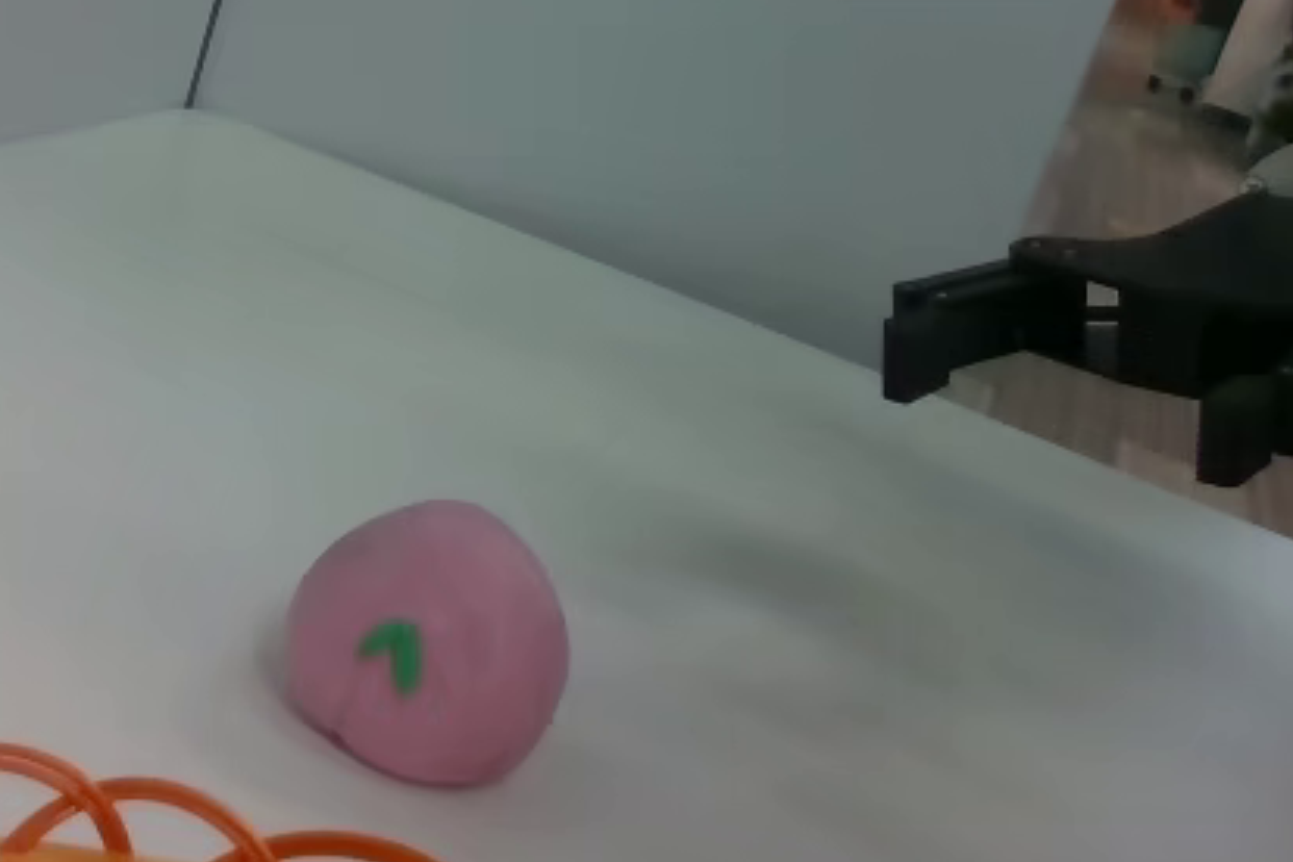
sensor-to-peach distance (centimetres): 40.9
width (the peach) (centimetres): 6.5
